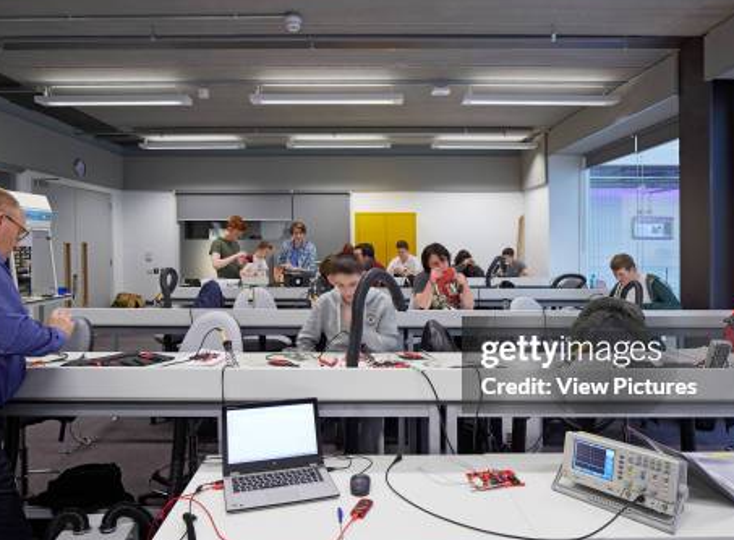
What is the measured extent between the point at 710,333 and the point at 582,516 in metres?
3.06

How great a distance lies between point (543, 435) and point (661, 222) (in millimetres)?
4321

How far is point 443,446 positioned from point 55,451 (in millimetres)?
3039

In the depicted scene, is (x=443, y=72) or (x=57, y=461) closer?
(x=57, y=461)

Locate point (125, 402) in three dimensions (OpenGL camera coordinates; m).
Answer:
(-0.87, -0.48, -2.16)

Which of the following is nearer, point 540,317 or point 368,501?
point 368,501

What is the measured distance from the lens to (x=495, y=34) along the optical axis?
4.89 m

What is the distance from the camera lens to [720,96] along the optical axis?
4.74 metres

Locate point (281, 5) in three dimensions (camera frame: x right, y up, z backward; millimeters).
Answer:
(-629, 1937, -4234)

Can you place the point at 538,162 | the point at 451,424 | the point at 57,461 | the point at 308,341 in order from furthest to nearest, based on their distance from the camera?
the point at 538,162 > the point at 57,461 > the point at 308,341 > the point at 451,424

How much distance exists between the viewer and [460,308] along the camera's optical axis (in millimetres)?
4703

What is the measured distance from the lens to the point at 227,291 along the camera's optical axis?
587 centimetres

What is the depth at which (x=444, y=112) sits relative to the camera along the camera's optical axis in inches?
304

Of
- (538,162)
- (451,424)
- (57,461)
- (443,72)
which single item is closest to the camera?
(451,424)

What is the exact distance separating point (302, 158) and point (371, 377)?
8376 mm

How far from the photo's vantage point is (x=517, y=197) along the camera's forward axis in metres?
10.1

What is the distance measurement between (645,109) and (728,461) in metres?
4.75

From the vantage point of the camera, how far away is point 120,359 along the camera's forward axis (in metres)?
2.60

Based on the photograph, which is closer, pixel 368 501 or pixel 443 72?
pixel 368 501

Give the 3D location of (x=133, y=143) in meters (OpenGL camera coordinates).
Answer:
(-3.95, 2.15, -9.91)

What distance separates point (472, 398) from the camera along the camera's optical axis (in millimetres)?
2088

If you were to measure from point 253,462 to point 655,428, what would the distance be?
11.7 ft

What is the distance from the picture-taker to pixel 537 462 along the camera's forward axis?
6.79 ft
